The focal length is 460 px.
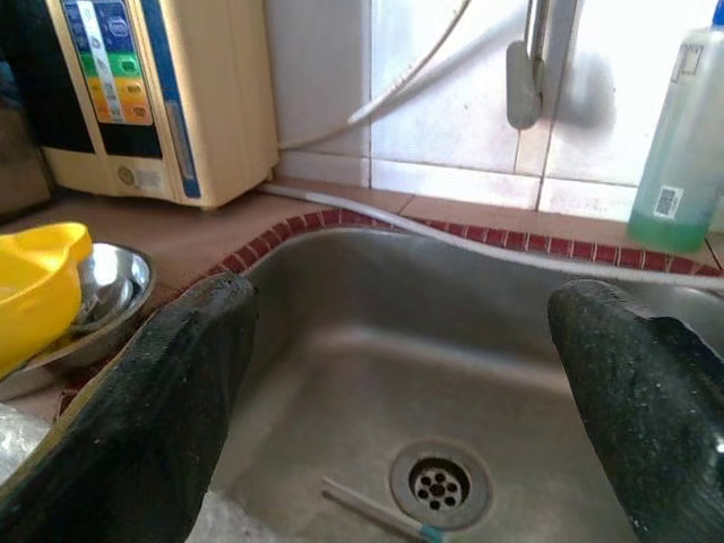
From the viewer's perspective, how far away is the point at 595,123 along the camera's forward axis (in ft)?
1.388

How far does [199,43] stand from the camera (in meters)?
0.384

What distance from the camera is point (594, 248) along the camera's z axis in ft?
1.330

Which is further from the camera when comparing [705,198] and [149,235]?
[149,235]

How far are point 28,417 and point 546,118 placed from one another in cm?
46.1

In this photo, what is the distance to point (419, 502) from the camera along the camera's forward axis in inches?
14.58

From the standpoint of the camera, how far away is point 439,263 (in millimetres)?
442

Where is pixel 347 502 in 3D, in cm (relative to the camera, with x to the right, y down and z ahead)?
(-0.9, 19.9, 36.8)

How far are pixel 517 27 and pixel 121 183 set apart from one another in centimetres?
41.7

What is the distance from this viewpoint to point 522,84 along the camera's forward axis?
1.218 ft

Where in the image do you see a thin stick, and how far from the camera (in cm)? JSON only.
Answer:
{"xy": [369, 511], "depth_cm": 36.2}

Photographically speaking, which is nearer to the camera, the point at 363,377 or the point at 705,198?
the point at 705,198

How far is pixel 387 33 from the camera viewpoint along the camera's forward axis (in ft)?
1.505

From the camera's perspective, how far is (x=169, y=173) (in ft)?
1.415

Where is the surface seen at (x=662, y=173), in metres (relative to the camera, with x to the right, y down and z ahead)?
(0.255, -0.075, 0.372)

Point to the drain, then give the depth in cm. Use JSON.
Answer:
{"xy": [439, 484], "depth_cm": 39.1}

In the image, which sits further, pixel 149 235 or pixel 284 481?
pixel 149 235

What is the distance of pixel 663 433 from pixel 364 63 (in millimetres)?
482

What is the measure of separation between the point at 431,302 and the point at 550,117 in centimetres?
21.7
